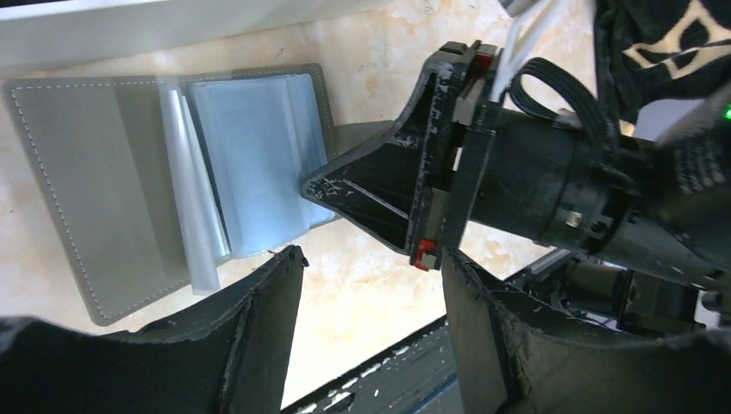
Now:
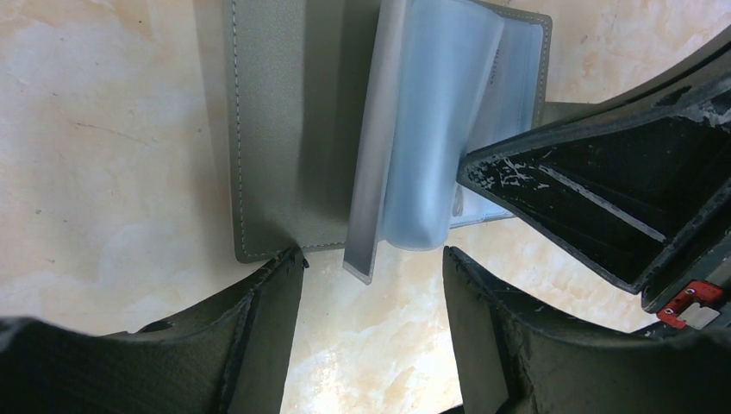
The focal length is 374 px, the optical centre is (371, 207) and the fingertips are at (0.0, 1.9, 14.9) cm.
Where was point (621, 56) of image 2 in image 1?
[401, 73]
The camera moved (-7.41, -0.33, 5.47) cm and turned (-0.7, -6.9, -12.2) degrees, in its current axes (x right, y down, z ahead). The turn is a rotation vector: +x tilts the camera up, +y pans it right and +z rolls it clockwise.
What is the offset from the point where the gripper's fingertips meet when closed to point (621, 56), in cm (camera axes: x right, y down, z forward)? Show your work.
Same point in image 1: (401, 73)
Lens distortion: small
Corrected for the turn = (401, 73) rotated by (0.7, 6.9, 12.2) degrees = (476, 79)
Shift in x = 476 - 621 = -145 px
Pixels from centre = 476 - 371 = 105 px
Depth = (focal length · move right - pixels from centre · move ahead) / shift = (374 · (-7.41) - 105 · 5.47) / (-145) = (-2771.34 - 574.35) / (-145) = -3345.69 / (-145) = 23.1 cm
Right of the camera ≈ 15.7 cm
Down from the camera ≈ -9.4 cm
Offset = (right, down, depth) - fingertips = (15.7, -9.4, 23.1) - (0.0, 1.9, 14.9) = (15.7, -11.3, 8.2) cm
Between the fingers? no
